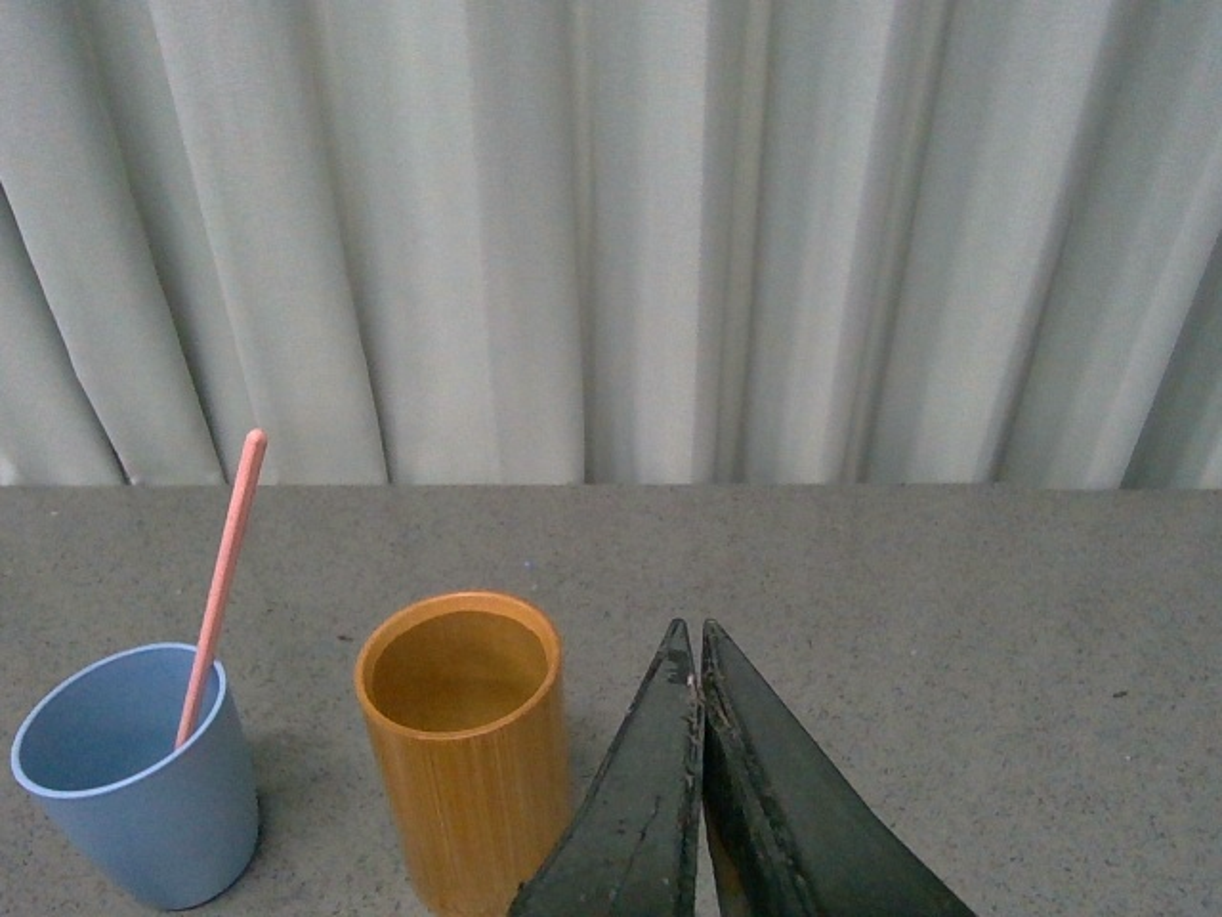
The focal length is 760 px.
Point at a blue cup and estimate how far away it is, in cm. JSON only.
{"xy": [163, 816], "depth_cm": 30.4}
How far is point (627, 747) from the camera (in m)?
0.075
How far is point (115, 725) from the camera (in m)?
0.345
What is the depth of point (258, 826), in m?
0.369
